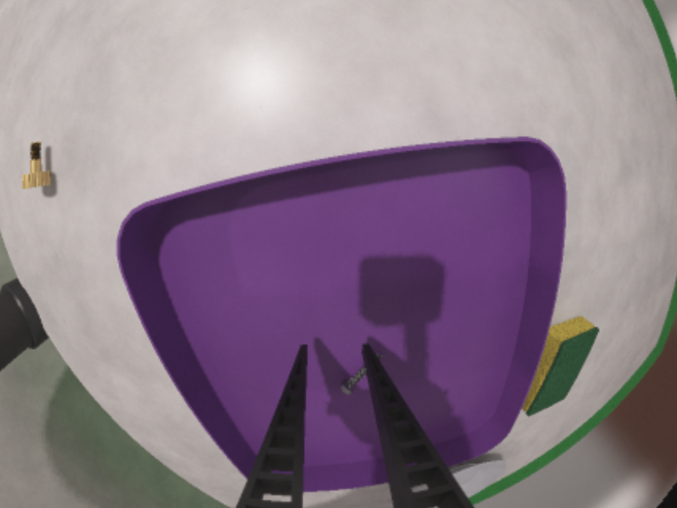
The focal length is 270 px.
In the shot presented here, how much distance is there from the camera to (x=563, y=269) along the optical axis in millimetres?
180

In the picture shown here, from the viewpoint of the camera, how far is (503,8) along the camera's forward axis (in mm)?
111

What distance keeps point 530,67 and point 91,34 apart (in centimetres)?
33.9

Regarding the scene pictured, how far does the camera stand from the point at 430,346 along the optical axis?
186 millimetres

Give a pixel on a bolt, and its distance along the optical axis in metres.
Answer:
[355,377], 0.181 metres

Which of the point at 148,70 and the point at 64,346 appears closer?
the point at 148,70

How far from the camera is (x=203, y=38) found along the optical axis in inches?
4.39

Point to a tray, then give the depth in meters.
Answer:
(348, 280), 0.163 meters

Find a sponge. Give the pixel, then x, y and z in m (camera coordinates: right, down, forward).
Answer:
(560, 362), at (0.205, 0.104, 0.176)

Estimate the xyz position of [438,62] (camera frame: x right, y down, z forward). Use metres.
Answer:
(0.063, -0.114, 0.127)

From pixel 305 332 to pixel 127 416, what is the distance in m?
0.275

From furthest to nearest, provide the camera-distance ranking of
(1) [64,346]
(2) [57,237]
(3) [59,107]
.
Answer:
(1) [64,346] > (2) [57,237] > (3) [59,107]

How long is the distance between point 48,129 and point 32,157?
0.031m

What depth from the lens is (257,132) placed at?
0.135 metres

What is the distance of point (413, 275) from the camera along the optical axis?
0.543ft

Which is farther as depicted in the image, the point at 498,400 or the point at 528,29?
the point at 498,400

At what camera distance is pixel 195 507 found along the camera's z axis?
0.357m

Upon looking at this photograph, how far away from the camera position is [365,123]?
137 millimetres

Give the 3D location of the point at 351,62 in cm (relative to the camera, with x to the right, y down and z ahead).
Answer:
(0.9, -10.7, 12.5)

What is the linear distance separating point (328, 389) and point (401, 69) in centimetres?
22.6
